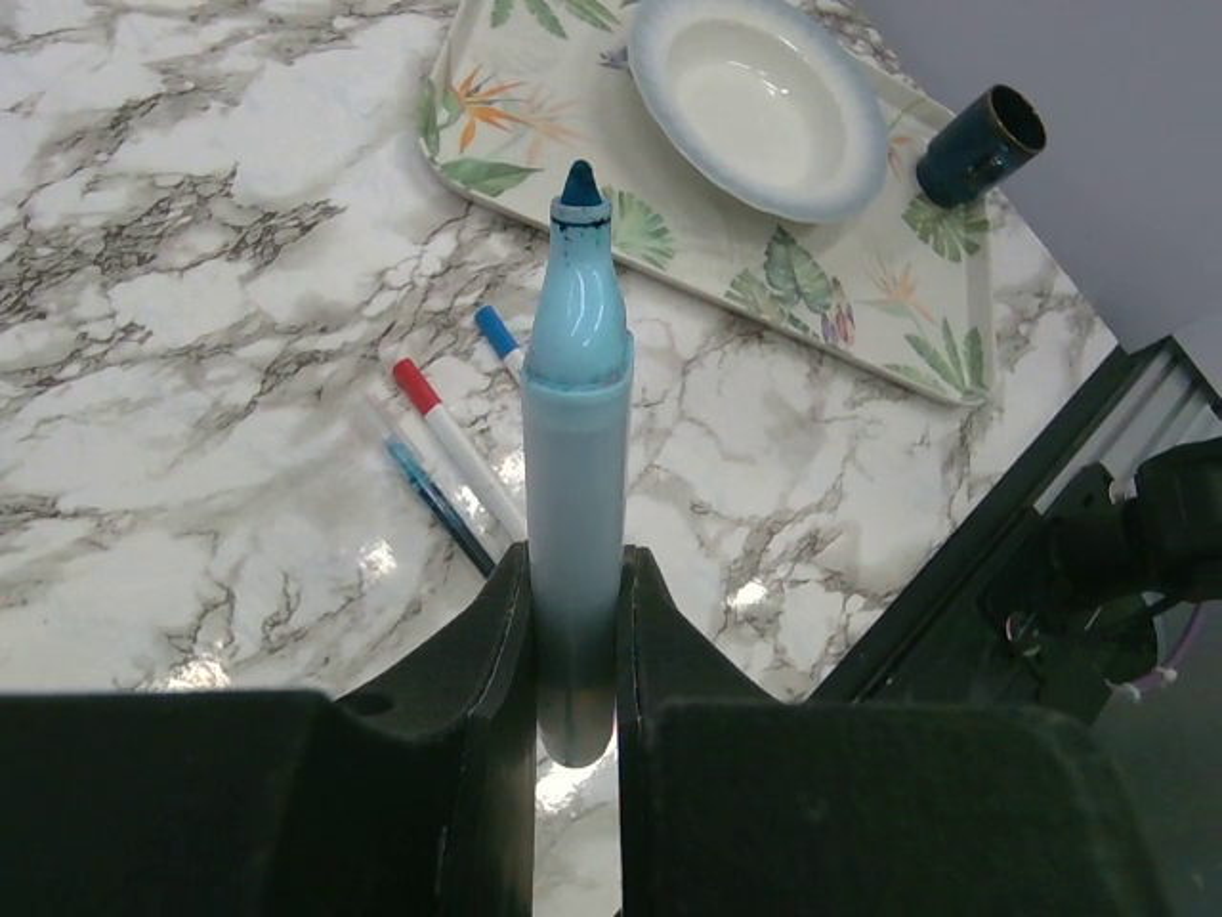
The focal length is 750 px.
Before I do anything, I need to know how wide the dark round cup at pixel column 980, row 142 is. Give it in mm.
around 62 mm
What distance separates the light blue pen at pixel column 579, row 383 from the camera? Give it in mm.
around 91 mm
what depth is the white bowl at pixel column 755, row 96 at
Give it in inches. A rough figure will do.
around 22 in
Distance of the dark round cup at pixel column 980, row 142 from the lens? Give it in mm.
around 571 mm
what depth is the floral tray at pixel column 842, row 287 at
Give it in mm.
around 544 mm
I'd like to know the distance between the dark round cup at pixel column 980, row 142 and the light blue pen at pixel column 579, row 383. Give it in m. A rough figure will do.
around 0.61 m
